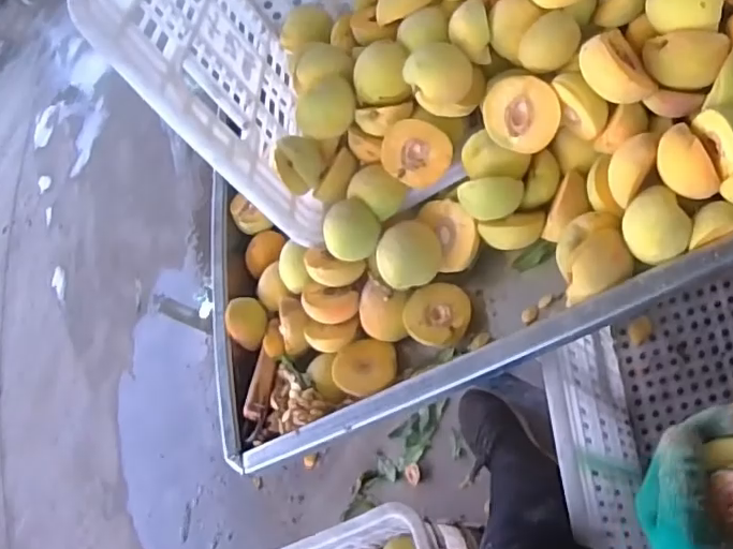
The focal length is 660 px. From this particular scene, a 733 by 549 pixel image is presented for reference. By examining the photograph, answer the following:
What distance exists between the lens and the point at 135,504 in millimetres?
1426

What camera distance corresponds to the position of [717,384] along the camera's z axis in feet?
2.494

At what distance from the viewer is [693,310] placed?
824 mm

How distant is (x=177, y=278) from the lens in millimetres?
1586

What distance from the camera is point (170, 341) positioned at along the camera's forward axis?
1539 mm

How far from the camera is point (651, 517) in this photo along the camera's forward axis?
305mm

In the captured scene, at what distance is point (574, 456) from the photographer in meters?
0.613

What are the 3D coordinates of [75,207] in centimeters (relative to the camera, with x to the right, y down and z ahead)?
(-106.3, -22.3, 218.4)

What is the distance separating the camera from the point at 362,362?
59.6 centimetres

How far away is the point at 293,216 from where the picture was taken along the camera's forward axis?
23.89 inches
